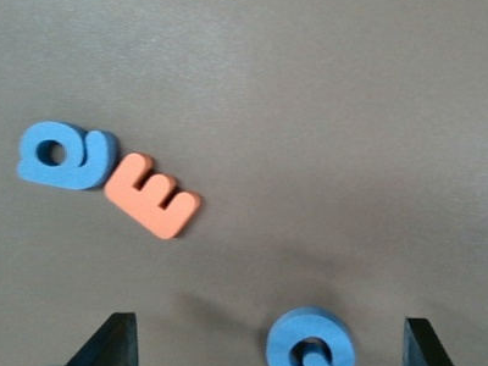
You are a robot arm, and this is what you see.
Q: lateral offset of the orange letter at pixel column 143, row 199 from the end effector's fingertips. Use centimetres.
About 4.7 centimetres to the left.
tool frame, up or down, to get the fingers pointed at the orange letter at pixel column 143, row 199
To aim directly at the orange letter at pixel column 143, row 199, the end effector must shift, in its own frame, up.
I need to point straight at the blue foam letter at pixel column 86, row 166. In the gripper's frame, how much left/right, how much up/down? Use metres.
Shift 0.069 metres to the left and 0.060 metres up.
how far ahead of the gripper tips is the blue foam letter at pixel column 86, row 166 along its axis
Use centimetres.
It's 1.5 centimetres.
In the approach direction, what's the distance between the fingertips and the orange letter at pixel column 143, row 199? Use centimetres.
1.4 centimetres forward.
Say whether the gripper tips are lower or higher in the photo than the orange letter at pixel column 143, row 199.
The gripper tips are lower in the photo.
